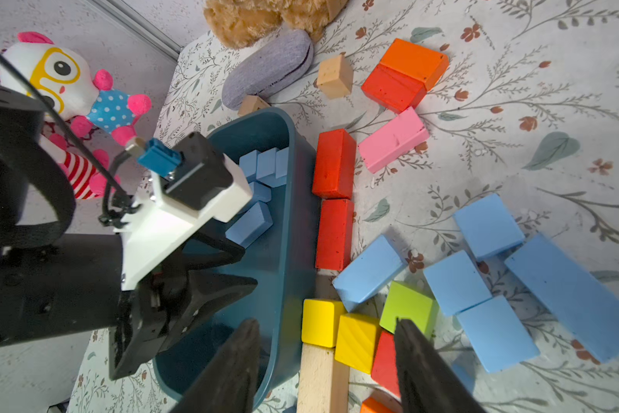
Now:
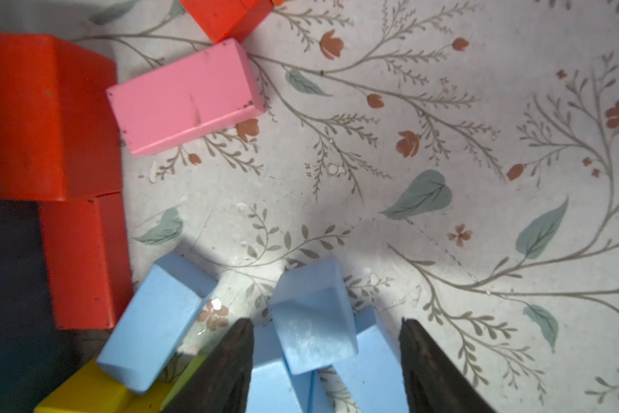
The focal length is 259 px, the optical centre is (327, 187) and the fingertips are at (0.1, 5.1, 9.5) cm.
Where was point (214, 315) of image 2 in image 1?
[413, 260]
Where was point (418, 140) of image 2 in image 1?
[535, 119]
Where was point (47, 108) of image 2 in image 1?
[337, 154]
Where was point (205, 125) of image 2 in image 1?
[403, 144]
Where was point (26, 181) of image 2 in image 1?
[324, 183]
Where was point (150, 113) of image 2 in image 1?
[375, 148]
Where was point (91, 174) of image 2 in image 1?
[346, 185]
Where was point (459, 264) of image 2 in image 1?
[611, 188]
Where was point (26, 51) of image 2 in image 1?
[333, 136]
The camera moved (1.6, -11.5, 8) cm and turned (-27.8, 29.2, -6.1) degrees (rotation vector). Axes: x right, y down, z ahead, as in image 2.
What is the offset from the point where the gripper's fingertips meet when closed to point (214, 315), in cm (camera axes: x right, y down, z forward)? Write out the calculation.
Same point in image 1: (413, 260)
Lens distortion: small
Corrected for the turn = (413, 260) rotated by (27.8, -29.2, 6.1) degrees = (274, 130)
Parallax in y = 130 - 315 = -185 px
Pixels from centre = 130 - 187 = -57 px
Depth = (focal length * move down - pixels from centre * move ahead) / parallax = (259 * (-11.5) - (-57) * 8) / (-185) = (-2978.5 - (-456)) / (-185) = -2522.5 / (-185) = 13.6 cm
Right of the camera ~ -5.9 cm
Down from the camera ~ 6.2 cm
Offset = (right, down, depth) - fingertips = (-5.9, 6.2, 13.6) - (0.1, 5.1, 9.5) = (-6.0, 1.1, 4.1) cm
Would closing now pinch that exact spot? no
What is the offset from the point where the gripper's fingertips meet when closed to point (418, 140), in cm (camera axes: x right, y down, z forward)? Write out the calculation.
Same point in image 1: (535, 119)
Lens distortion: small
Corrected for the turn = (535, 119) rotated by (27.8, -29.2, 6.1) degrees = (404, 9)
Parallax in y = 9 - 140 = -131 px
Pixels from centre = 9 - 187 = -178 px
Depth = (focal length * move down - pixels from centre * move ahead) / parallax = (259 * (-11.5) - (-178) * 8) / (-131) = (-2978.5 - (-1424)) / (-131) = -1554.5 / (-131) = 11.9 cm
Right of the camera ~ 4.2 cm
Down from the camera ~ -2.0 cm
Offset = (right, down, depth) - fingertips = (4.2, -2.0, 11.9) - (0.1, 5.1, 9.5) = (4.1, -7.1, 2.4) cm
Would closing now pinch that exact spot? no
